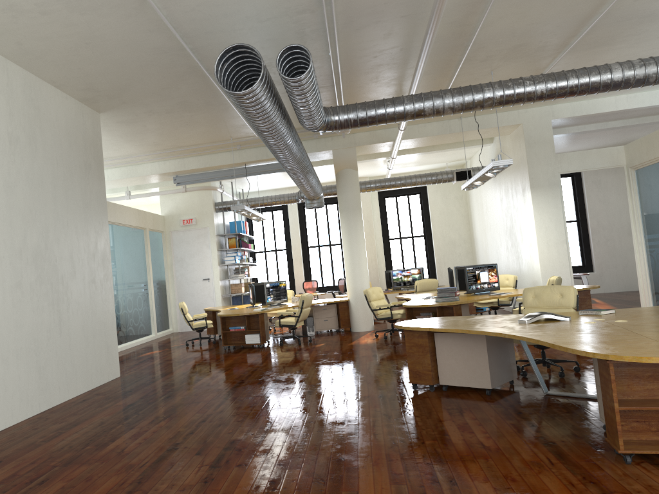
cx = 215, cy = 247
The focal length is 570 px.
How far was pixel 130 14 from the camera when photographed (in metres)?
6.28

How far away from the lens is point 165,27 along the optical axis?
6.68m

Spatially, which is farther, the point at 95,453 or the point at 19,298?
the point at 19,298

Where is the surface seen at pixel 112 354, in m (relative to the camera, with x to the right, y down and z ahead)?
(-1.67, 1.74, 9.25)

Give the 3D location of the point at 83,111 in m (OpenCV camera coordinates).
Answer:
(-2.10, -2.17, 9.13)

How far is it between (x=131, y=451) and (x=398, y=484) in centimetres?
236

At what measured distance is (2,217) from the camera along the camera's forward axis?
22.1 feet

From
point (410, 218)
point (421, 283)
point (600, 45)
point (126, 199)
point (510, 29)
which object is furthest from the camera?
point (410, 218)

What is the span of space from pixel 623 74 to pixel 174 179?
31.1 ft

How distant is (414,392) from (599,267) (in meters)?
14.8

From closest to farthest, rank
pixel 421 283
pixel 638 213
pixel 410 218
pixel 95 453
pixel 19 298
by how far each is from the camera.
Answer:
pixel 95 453
pixel 19 298
pixel 638 213
pixel 421 283
pixel 410 218

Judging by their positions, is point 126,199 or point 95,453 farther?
point 126,199

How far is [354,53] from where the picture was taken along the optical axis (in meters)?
8.01

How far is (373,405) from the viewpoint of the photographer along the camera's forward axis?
596cm

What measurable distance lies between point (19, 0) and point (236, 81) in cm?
247

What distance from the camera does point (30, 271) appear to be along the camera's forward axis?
23.6ft

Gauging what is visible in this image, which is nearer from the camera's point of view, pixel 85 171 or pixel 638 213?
pixel 85 171

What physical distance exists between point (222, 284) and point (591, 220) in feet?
38.1

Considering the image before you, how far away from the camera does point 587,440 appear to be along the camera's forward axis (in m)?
4.29

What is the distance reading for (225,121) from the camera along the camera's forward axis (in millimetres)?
10855

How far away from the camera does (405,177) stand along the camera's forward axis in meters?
15.2

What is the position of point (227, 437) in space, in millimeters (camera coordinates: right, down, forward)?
(110, 1752, 5241)

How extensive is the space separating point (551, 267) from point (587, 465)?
29.9ft
